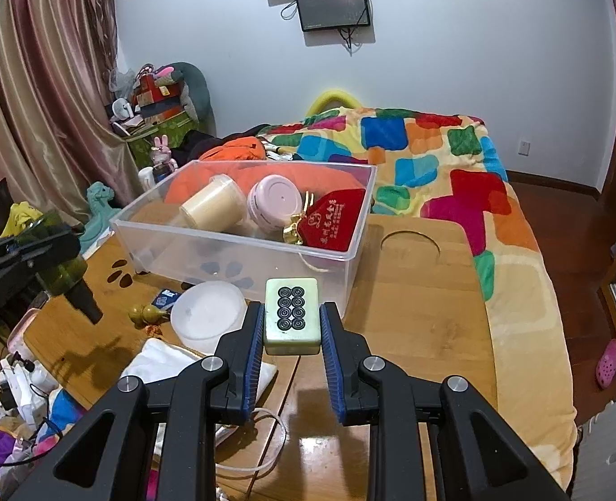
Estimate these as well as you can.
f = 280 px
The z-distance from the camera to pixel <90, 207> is 149.2 centimeters.
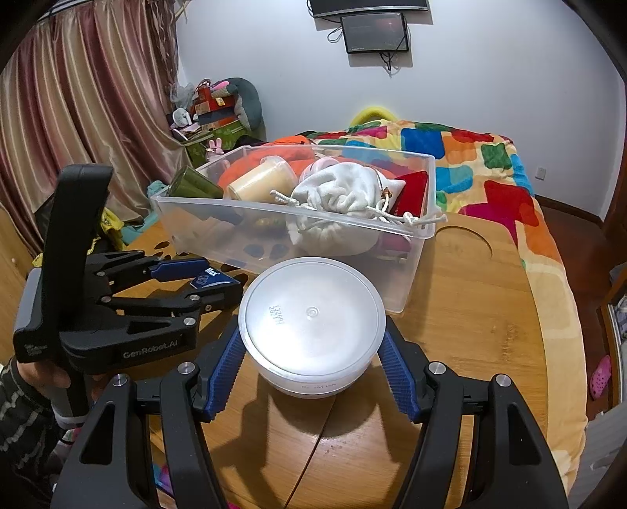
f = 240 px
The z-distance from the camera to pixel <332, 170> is 16.1 centimeters.
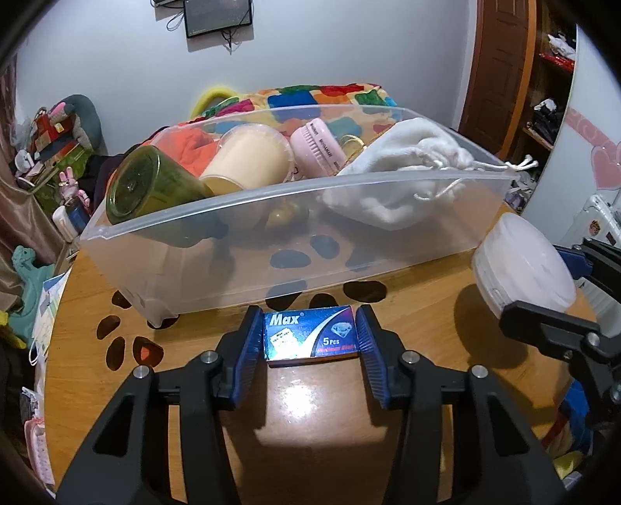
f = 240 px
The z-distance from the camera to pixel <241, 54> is 108.8 centimeters.
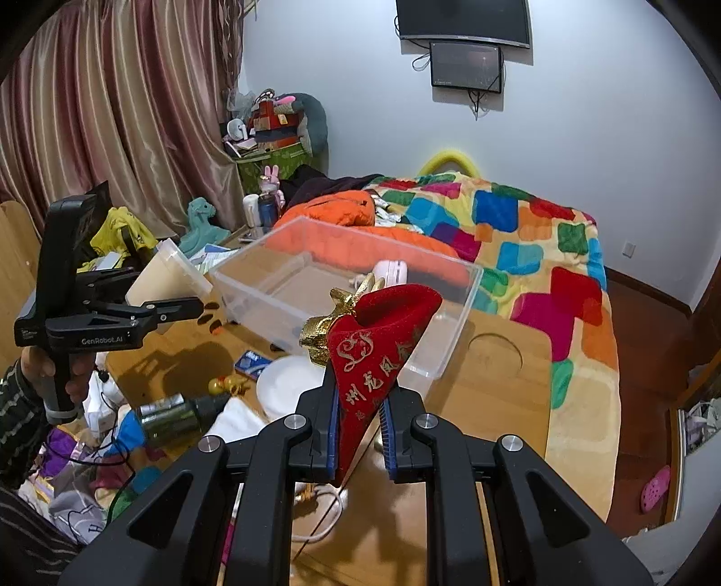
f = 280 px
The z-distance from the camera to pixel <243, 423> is 19.7 centimeters.
